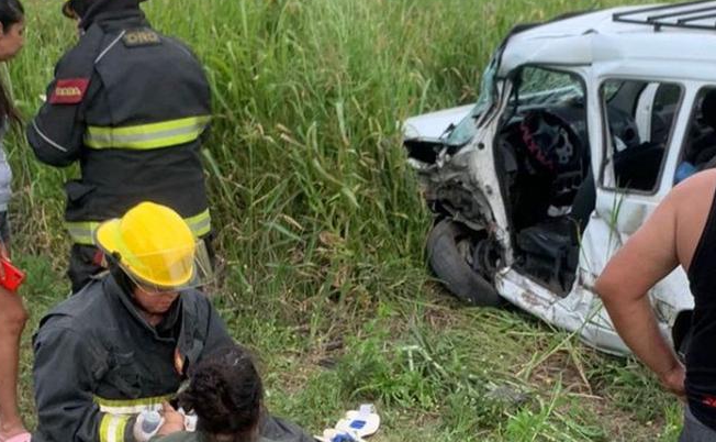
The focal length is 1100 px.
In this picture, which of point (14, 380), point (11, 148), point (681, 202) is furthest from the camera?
point (11, 148)

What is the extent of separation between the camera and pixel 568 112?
5.83 m

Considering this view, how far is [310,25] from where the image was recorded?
6125 millimetres

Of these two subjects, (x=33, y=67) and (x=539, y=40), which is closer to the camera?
(x=539, y=40)

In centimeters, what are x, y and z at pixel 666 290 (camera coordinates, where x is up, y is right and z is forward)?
(-28, 125, 439)

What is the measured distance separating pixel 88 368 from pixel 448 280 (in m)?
2.66

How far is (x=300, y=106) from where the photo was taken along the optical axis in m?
5.81

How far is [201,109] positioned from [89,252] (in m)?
0.72

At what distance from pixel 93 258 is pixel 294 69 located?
1891 mm

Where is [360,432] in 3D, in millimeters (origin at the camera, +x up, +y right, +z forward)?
(-865, 11, 4480)

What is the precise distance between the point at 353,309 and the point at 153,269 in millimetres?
2485

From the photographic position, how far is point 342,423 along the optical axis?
455cm

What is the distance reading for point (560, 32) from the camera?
5381 mm

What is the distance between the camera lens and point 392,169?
19.1 ft

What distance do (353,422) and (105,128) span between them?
153 cm

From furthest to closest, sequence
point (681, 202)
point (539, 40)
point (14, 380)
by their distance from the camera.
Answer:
point (539, 40) → point (14, 380) → point (681, 202)

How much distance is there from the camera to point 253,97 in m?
5.91

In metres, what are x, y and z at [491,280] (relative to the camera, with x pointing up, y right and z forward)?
(-0.31, 0.69, 5.65)

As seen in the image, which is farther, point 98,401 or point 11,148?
point 11,148

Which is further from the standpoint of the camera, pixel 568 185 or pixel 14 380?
pixel 568 185

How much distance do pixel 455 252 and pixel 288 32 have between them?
1.54 meters

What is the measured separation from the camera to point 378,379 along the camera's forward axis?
4833 millimetres

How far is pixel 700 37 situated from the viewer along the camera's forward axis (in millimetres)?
4464
